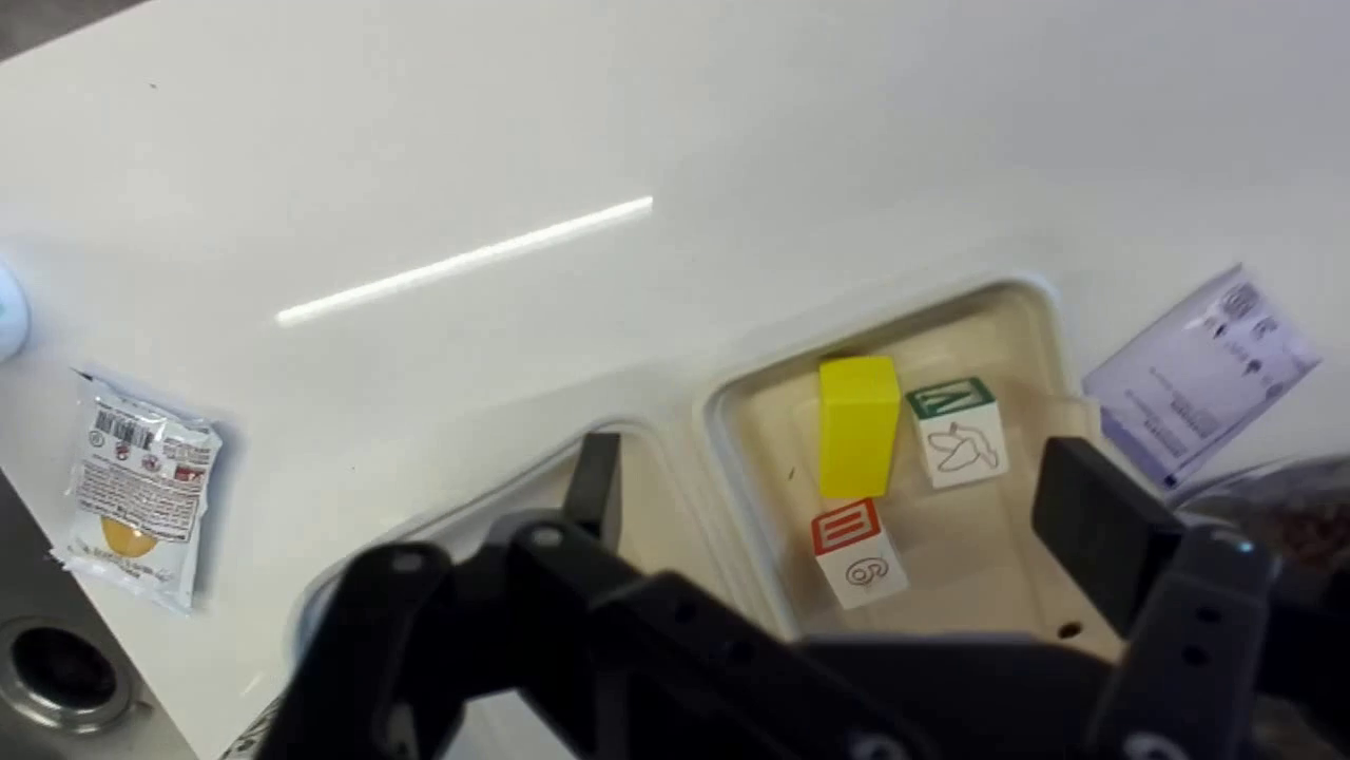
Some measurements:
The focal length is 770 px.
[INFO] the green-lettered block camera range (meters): 0.299
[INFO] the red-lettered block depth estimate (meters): 0.324
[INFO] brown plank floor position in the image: Can't see any brown plank floor
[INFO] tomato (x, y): Not in view
